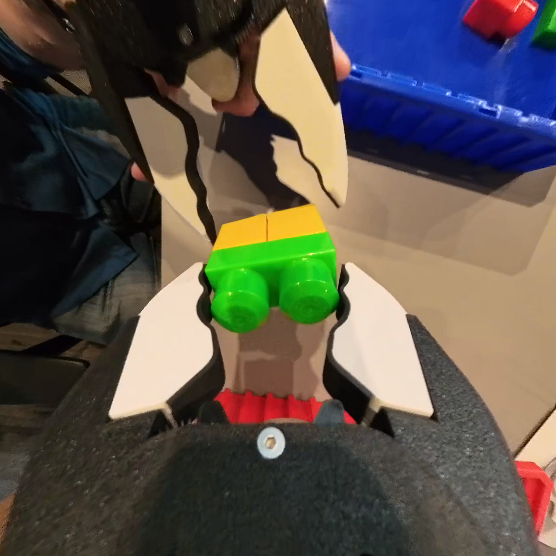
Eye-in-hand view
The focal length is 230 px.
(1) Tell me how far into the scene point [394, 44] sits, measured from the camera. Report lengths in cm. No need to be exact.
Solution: It's about 27 cm away.
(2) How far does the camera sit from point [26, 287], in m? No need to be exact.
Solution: Maybe 0.39 m.
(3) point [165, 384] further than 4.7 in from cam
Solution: no
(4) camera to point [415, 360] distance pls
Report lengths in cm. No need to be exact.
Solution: Estimated at 7 cm.
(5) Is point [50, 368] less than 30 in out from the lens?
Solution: yes
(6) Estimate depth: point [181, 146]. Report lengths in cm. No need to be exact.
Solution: Looks like 13 cm.
